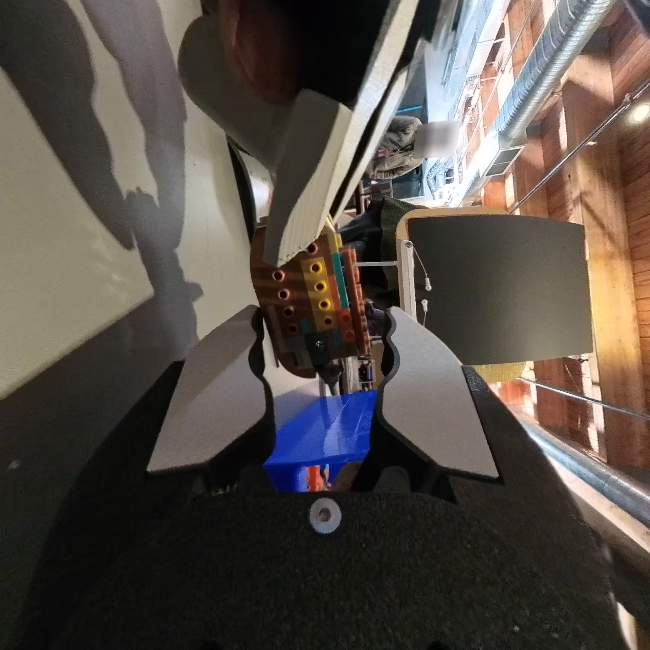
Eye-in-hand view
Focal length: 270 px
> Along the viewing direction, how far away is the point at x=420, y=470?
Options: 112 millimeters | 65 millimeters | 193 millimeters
65 millimeters
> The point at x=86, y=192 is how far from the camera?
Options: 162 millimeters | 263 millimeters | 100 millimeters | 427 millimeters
100 millimeters
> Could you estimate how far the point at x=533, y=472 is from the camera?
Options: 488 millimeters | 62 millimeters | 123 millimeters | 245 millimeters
62 millimeters
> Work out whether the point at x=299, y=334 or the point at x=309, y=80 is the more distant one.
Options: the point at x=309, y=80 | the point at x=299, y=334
the point at x=299, y=334
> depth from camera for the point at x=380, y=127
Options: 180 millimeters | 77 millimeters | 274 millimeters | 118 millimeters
118 millimeters
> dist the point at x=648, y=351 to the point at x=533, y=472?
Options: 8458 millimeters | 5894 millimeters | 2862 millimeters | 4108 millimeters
4108 millimeters
